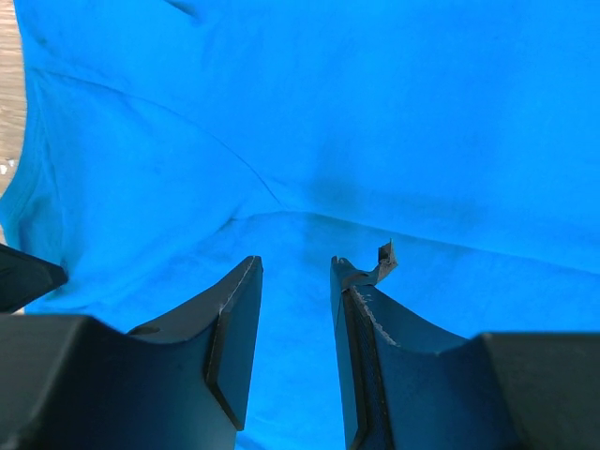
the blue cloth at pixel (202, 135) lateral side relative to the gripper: left
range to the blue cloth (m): 0.233
